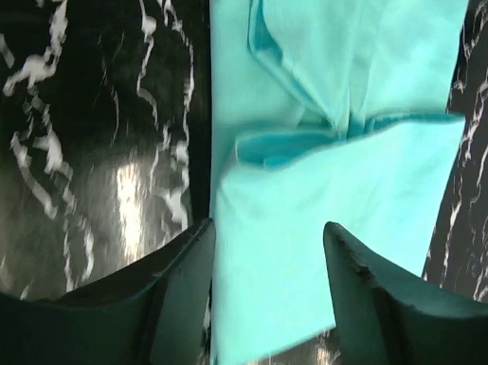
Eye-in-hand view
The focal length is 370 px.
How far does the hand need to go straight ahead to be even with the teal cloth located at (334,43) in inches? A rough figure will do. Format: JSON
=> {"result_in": 5}
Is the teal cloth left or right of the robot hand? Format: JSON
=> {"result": "right"}
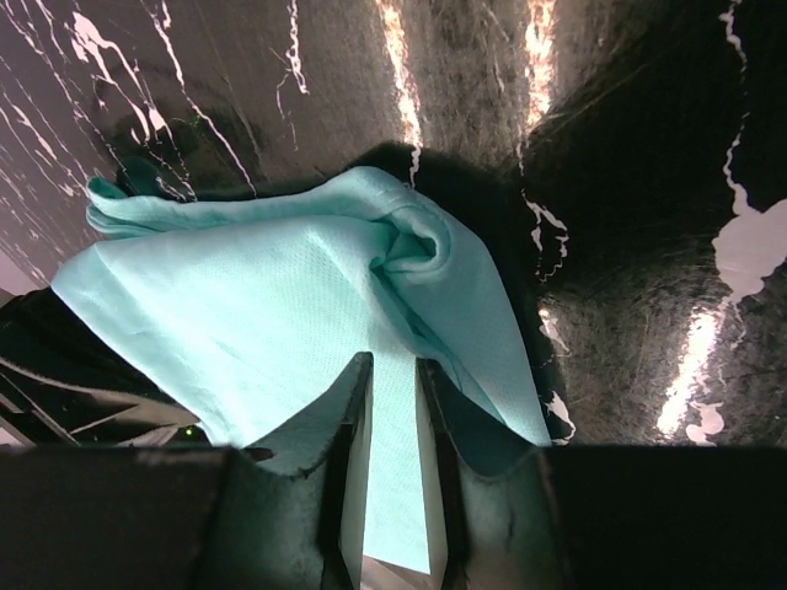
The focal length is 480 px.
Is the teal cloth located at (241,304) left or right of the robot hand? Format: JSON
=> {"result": "left"}
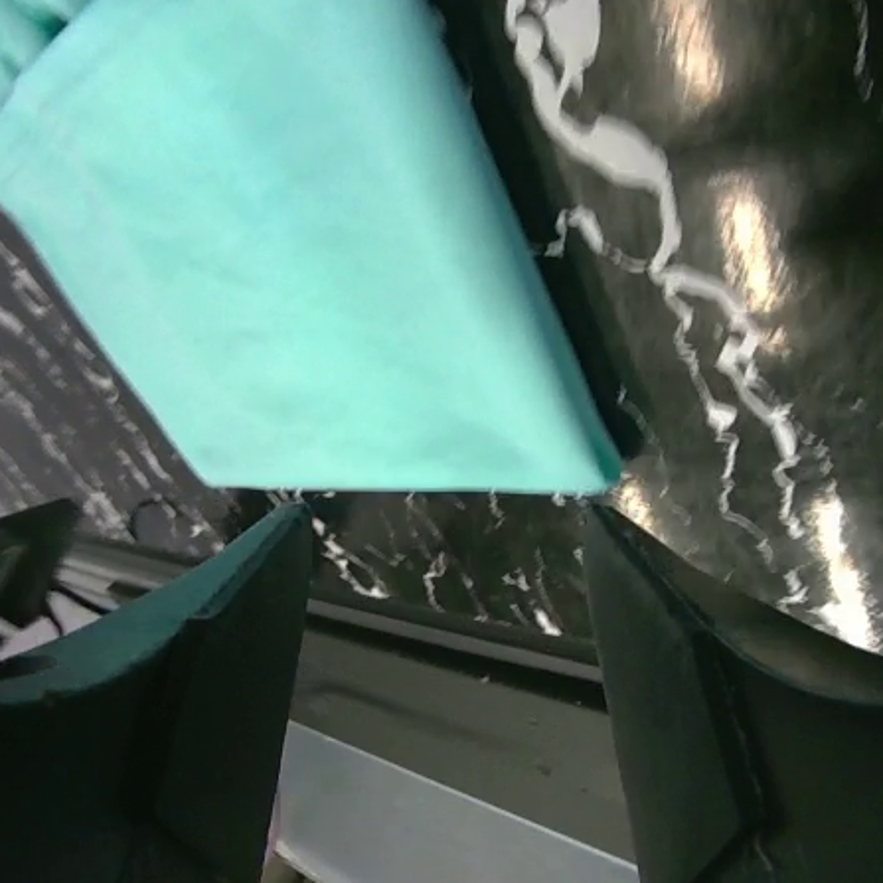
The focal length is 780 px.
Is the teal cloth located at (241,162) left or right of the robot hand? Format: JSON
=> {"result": "left"}
